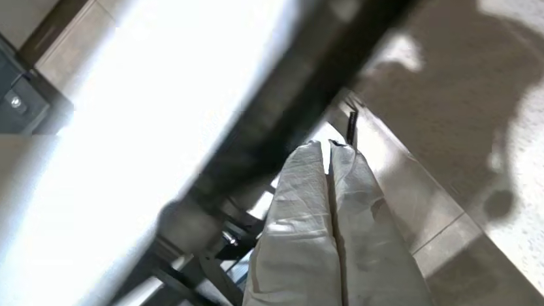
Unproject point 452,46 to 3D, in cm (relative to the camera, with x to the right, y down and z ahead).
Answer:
(14.5, -8.5, 33.8)

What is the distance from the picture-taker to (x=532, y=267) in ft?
1.10

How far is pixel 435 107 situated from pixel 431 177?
0.193 ft

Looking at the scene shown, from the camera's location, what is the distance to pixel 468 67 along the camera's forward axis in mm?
337

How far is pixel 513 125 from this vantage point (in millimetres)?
332

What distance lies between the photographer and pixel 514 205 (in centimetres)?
33.7

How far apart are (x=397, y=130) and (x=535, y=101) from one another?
108 mm

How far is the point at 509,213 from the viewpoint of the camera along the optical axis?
0.34 m

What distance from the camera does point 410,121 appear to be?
0.35 m

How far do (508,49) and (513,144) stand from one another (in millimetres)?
75

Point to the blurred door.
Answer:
(158, 107)

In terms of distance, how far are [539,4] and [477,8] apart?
0.04 meters

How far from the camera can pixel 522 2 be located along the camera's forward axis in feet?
1.06

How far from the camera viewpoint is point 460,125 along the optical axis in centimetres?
34.3

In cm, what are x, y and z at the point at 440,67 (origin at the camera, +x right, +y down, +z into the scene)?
(13.7, -6.9, 34.2)
